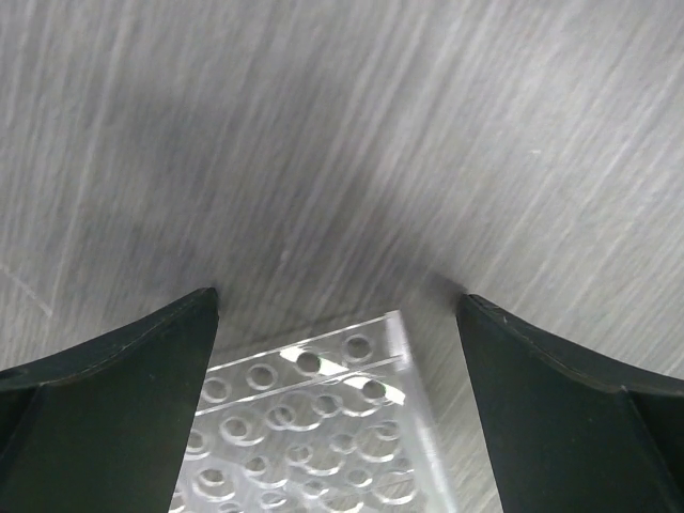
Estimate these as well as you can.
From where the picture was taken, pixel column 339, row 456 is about seventeen centimetres away.
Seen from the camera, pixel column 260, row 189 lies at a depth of fourteen centimetres.
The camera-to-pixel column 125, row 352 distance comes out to nine centimetres.
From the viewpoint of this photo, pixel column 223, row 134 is thirteen centimetres away.
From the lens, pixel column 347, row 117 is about thirteen centimetres away.
